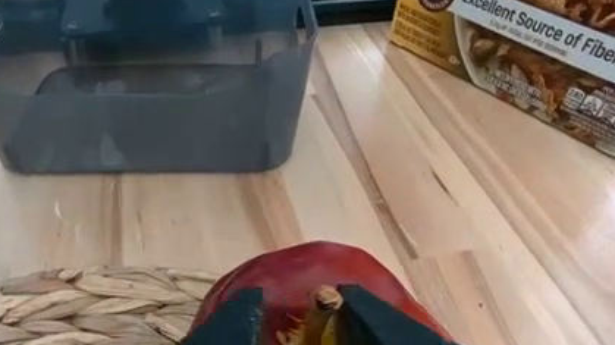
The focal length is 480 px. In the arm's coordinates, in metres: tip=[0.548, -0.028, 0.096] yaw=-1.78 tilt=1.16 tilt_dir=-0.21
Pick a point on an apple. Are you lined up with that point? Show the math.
Apple: at (298, 314)
Going straight down, the gripper lands at: (306, 298)
Gap right in the picture ≈ -0.002 m
Gap up in the picture ≈ -0.005 m
Picture right, in the arm's axes = (cos(yaw), sin(yaw)) = (cos(-1.78), sin(-1.78)) = (-0.208, -0.978)
Picture up, in the arm's axes = (-sin(yaw), cos(yaw)) = (0.978, -0.208)
Move = gap right * picture right + gap up * picture up = -0.002 * (-0.208, -0.978) + (-0.005) * (0.978, -0.208) = (-0.004, 0.003) m
Target = tip + move = (0.548, -0.028) + (-0.004, 0.003) = (0.544, -0.025) m
Length of the move = sqrt((-0.004)^2 + 0.003^2) = 0.005 m
Lined up (within 0.02 m)? 0.005 < 0.02, so yes
